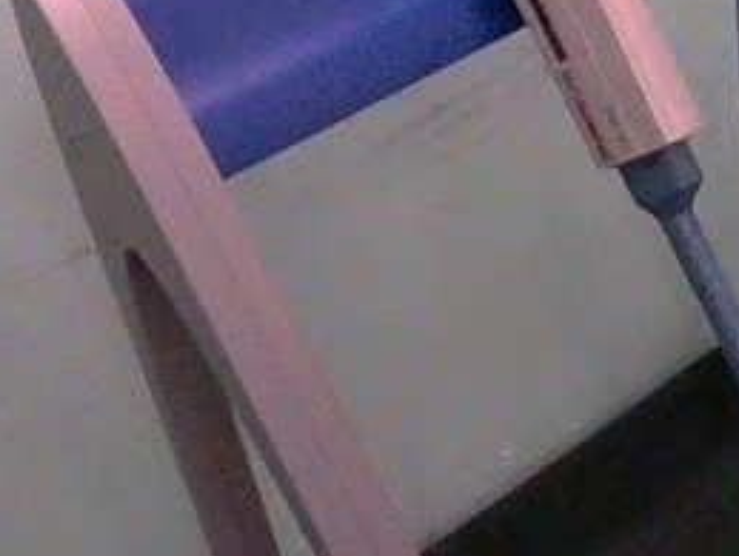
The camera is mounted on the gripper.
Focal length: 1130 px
- more distant: the spot at pixel x=600, y=397 or the spot at pixel x=643, y=551: spot at pixel x=600, y=397
- the spot at pixel x=44, y=240 → the spot at pixel x=643, y=551 length (mm): 215
- 3D dist the spot at pixel x=600, y=397 to the spot at pixel x=594, y=186 (mm): 88
- farther item, the spot at pixel x=594, y=186 vs the spot at pixel x=44, y=240: spot at pixel x=594, y=186
- d(the spot at pixel x=600, y=315, the spot at pixel x=506, y=243) (mm): 55
